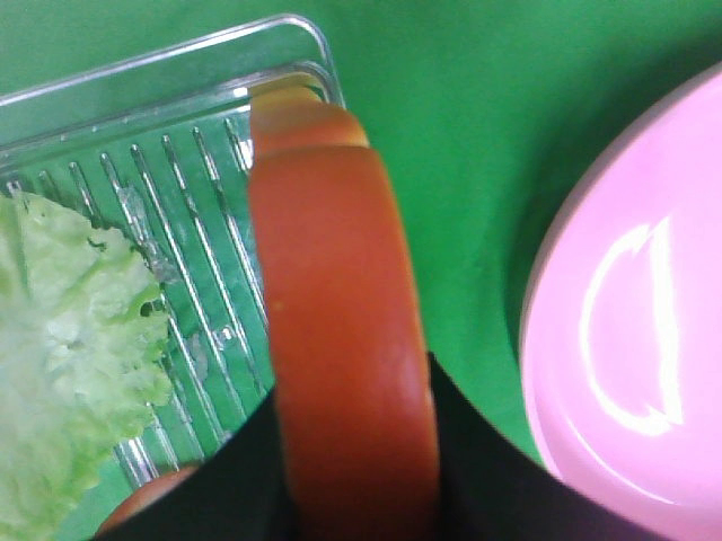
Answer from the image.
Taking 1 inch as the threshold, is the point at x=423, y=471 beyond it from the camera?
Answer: Yes.
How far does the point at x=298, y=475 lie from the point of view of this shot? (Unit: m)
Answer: Approximately 0.067 meters.
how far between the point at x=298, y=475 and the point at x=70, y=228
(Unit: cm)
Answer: Approximately 16.3 centimeters.
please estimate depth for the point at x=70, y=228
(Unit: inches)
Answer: Approximately 7.7 inches.
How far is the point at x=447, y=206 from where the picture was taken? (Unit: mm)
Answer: Approximately 200 millimeters.
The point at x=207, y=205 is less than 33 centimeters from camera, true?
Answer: Yes.
